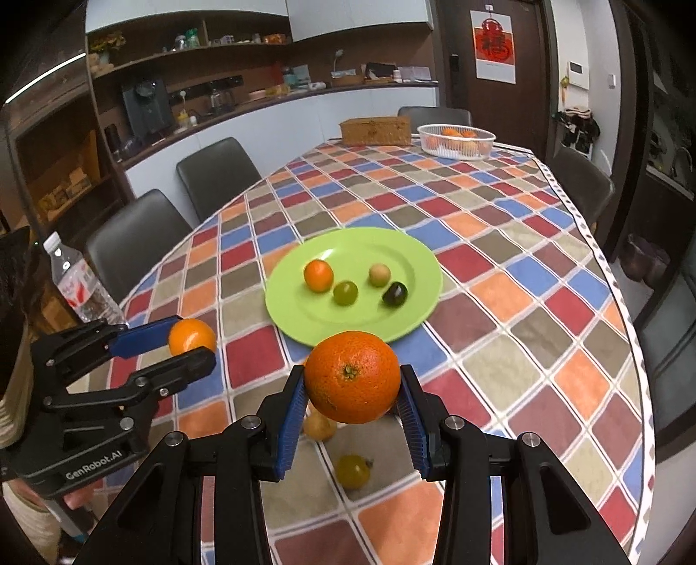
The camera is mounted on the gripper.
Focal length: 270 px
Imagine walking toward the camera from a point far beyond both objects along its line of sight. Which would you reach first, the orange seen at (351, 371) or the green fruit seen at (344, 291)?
the green fruit

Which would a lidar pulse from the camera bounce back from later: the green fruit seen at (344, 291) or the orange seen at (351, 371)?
the green fruit

